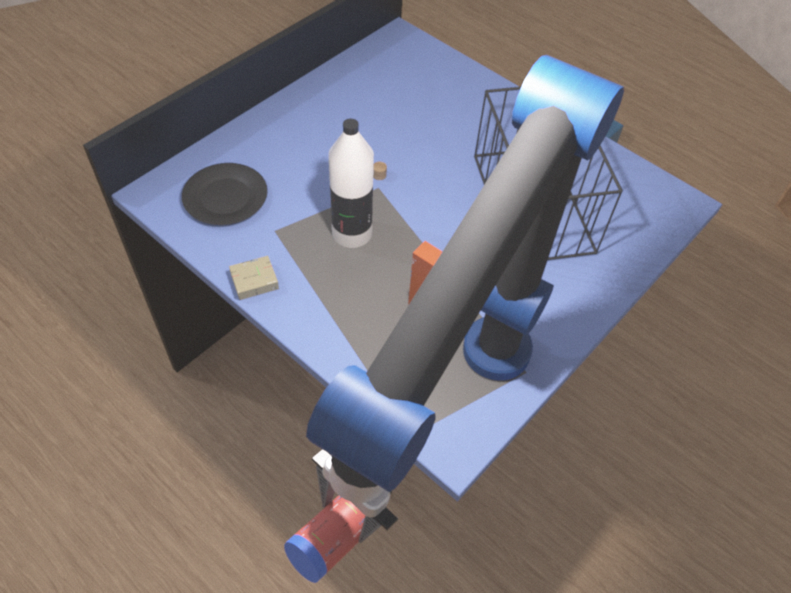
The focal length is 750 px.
Q: Is the bottle near (325, 539) more than 0.5 metres from where the picture was taken? (Y/N)
A: Y
Q: Check whether the distance from the camera to the box near (253, 277) exceeds 3 metres. (Y/N)
A: N
Q: Which has the larger distance to the camera, the spot at pixel (757, 428) or the cylinder near (379, 171)?
A: the spot at pixel (757, 428)
Q: What is the depth value of the spot at pixel (378, 161)? Roughly is fine.
A: 1.7 metres
Q: Please determine whether the spot at pixel (108, 116) is closer to the camera than the spot at pixel (347, 232). (Y/N)
A: N
Q: Which is closer to where the photo was taken from, the spot at pixel (4, 540) or the spot at pixel (418, 276)?
A: the spot at pixel (418, 276)
